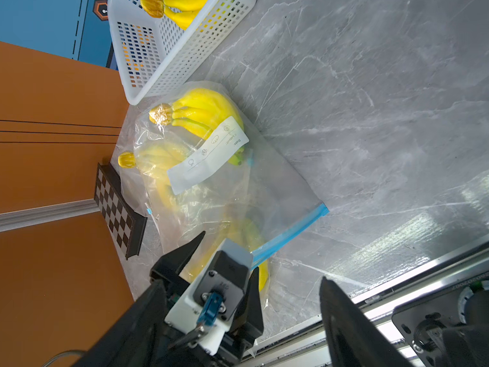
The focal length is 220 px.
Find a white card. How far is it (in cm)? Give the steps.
Location: (227, 138)
Endpoints: (172, 188), (240, 127)
Apparent size = √((240 − 172)² + (188 − 127)²) = 91 px
Actual size ≈ 14.0 cm
Distance from the camera = focal length × actual size / apparent size = 220 × 14.0 / 91 = 33.8 cm
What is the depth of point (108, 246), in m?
0.90
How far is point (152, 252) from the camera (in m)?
0.67
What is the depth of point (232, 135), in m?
0.33
